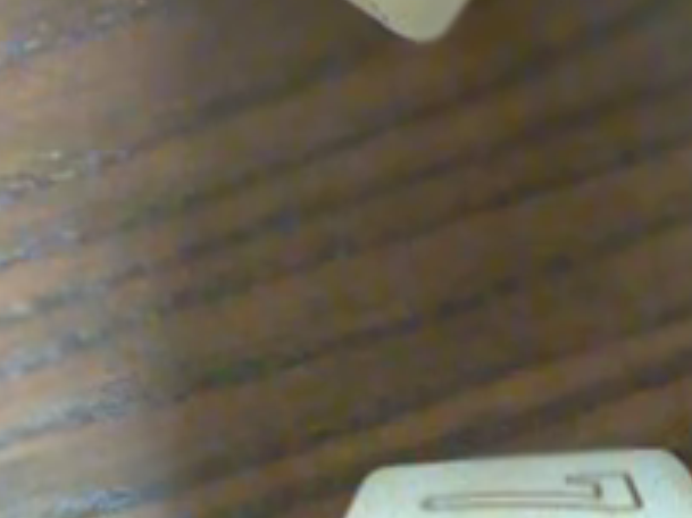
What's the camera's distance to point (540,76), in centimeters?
Its depth is about 10.0 cm.
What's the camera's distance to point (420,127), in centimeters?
Its depth is about 10.2 cm.
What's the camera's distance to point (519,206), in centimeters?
Its depth is about 10.1 cm.
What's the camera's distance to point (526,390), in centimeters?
Its depth is about 10.2 cm.
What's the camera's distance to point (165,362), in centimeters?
Its depth is about 10.7 cm.
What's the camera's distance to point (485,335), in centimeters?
Its depth is about 10.2 cm.
